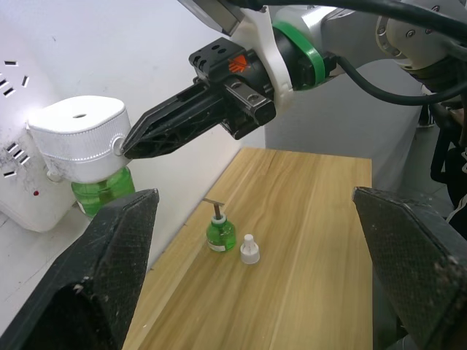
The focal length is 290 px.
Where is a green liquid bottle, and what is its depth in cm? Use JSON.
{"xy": [102, 190], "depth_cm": 19.3}
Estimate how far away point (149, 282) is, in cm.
39.5
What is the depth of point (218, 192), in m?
0.557
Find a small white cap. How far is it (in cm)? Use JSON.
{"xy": [249, 250], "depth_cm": 39.6}
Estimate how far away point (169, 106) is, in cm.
18.1
